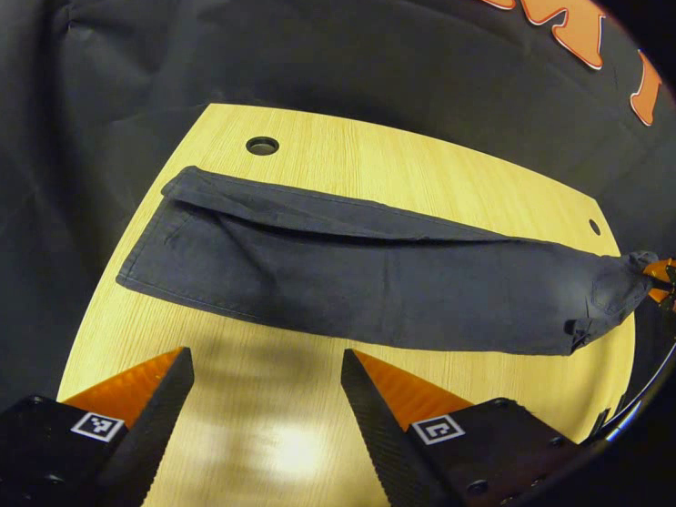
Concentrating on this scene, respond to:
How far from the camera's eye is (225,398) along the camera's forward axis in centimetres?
19.9

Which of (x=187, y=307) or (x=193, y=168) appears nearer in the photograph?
(x=187, y=307)

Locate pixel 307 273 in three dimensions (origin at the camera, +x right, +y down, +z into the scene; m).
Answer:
(-0.030, 0.022, 0.282)

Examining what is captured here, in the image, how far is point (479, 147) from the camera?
55.1cm

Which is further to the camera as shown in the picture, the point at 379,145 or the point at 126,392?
the point at 379,145

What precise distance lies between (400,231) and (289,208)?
132 mm

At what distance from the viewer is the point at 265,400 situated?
0.677 feet

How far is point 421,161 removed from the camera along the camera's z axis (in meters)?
0.438

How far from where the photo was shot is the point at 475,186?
1.434 ft

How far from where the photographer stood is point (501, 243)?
369mm

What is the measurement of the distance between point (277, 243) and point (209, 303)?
99mm

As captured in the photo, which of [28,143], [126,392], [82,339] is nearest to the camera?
[126,392]

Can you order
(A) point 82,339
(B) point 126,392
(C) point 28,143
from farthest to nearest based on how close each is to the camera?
(C) point 28,143 > (A) point 82,339 > (B) point 126,392

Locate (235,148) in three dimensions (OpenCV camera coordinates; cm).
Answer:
(-14.0, -16.9, 36.7)

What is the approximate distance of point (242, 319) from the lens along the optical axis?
24.1cm

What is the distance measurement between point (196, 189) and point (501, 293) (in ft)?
1.303

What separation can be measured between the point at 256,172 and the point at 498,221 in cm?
36.2

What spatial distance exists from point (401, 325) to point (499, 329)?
0.431 feet

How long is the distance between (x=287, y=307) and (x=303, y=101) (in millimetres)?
435

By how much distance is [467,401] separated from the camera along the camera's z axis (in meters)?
0.095

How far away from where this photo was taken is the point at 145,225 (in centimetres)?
26.7

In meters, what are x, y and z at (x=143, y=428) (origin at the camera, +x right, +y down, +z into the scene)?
(-0.057, 0.068, 0.063)

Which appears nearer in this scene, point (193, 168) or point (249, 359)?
point (249, 359)
